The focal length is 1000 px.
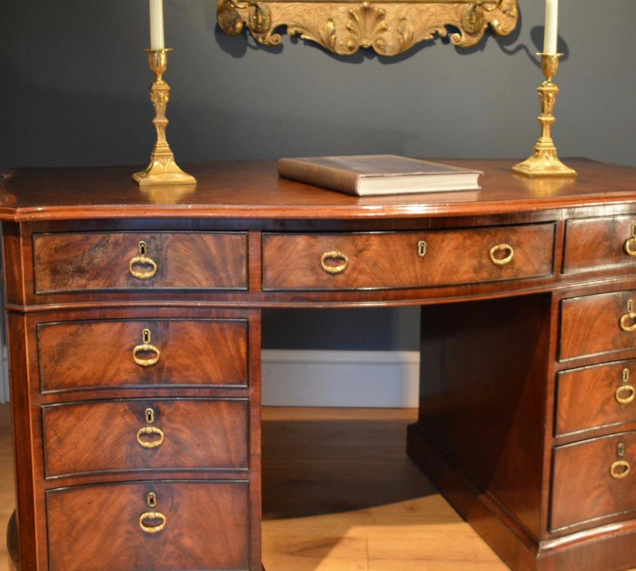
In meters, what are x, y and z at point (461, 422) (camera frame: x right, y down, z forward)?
(0.37, 0.36, 2.61)

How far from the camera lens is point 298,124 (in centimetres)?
315

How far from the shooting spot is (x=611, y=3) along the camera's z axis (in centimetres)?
308

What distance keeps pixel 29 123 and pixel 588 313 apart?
1866 mm

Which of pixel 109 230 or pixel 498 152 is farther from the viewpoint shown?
pixel 498 152

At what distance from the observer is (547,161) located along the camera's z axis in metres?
2.40

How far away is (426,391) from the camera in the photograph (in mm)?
2872

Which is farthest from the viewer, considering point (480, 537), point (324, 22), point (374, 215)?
point (324, 22)

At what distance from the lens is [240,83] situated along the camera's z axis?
3.11m

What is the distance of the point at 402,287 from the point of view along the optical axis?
197 cm

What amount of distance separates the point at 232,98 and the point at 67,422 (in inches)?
57.5

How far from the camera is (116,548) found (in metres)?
2.03

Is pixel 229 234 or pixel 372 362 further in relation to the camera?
pixel 372 362

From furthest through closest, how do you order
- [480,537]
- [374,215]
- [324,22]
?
1. [324,22]
2. [480,537]
3. [374,215]

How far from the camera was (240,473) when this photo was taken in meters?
2.02

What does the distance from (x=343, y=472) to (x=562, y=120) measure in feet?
4.29

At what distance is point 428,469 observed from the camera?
2.83m

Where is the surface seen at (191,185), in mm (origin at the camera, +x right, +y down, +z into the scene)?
(-271, -216, 2168)

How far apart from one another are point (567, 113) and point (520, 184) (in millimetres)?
1031

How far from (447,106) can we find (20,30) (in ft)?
4.36

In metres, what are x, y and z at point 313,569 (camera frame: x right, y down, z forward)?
(-0.01, 0.66, 2.33)

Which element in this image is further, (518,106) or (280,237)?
(518,106)

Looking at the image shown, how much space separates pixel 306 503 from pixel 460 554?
0.46m
